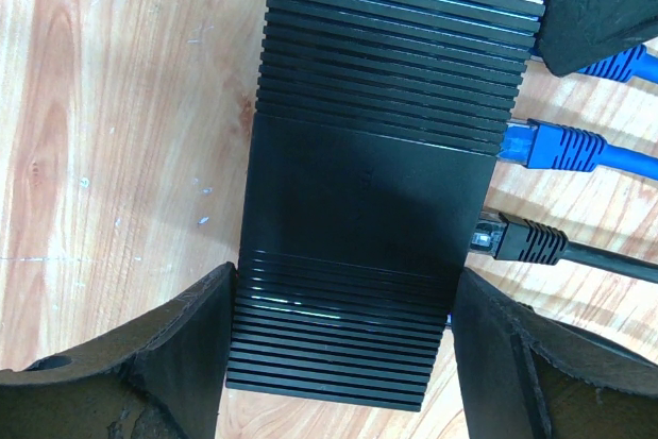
Input: If you read the image row by row starting at the top edge, which of the black ribbed switch or the black plug at <523, 240> comes up first?
Output: The black ribbed switch.
Input: Suppose a toy car drives from the blue plug at <554, 147> straight to the photo's left side. Does it have to cross the middle of the photo?
Output: Yes.
Input: To move the blue plug at <554, 147> toward the middle of the image, do I slide it left or right?
Output: Left.
Input: Of the gripper's right or left sides in the wrist camera view, which one has the black plug at <523, 240>?
Output: Right.
Input: If the image were mistakenly rotated a full 360 degrees, which side of centre would the black plug at <523, 240> land on, right or left?
Output: Right.
Input: If the items were listed from top to bottom as they appear in the image, would the black plug at <523, 240> come after the black ribbed switch?
Output: Yes.
